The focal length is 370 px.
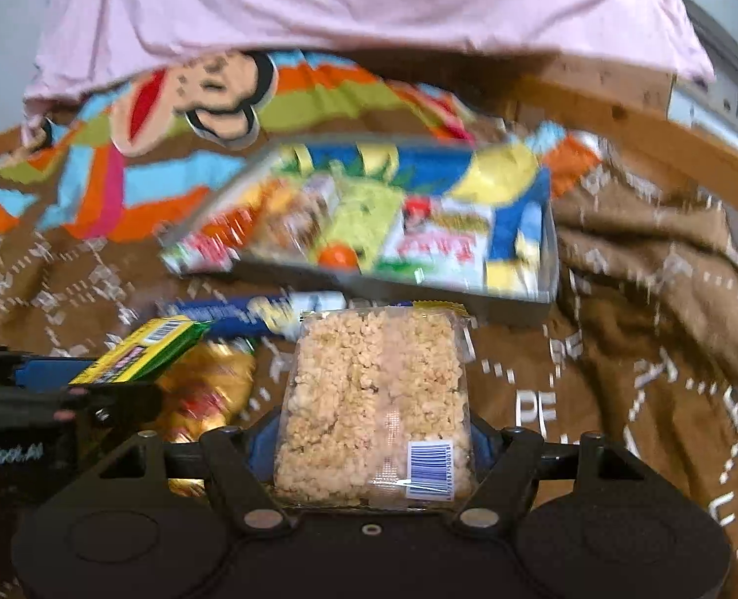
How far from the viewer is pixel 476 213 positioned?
0.351 metres

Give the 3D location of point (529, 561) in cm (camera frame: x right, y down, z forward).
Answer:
(2.4, 3.8, 4.0)

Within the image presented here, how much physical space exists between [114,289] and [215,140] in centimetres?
28.3

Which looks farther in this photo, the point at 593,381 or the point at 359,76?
the point at 359,76

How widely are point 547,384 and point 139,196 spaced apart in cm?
51.2

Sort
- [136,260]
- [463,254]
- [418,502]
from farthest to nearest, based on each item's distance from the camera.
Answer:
[136,260]
[463,254]
[418,502]

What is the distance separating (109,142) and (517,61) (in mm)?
742

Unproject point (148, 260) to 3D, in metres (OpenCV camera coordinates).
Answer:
(-0.230, -0.044, 0.335)

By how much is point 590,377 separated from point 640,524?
0.612 feet

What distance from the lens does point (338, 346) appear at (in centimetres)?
14.4

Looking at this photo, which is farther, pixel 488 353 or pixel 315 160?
pixel 315 160

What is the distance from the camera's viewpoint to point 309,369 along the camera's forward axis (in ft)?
0.448

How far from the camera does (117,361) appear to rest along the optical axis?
142 mm

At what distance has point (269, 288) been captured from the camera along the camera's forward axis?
0.961 feet

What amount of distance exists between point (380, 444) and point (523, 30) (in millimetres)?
693

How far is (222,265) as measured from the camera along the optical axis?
0.285 m

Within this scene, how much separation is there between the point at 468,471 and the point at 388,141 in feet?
1.412

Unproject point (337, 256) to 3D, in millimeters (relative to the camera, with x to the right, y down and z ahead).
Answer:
(-25, -34, 291)

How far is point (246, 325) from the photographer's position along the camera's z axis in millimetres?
247

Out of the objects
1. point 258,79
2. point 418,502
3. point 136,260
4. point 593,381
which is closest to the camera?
point 418,502

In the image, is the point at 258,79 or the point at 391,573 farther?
the point at 258,79

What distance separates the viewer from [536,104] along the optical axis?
1.780 feet

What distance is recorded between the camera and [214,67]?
1.737 ft
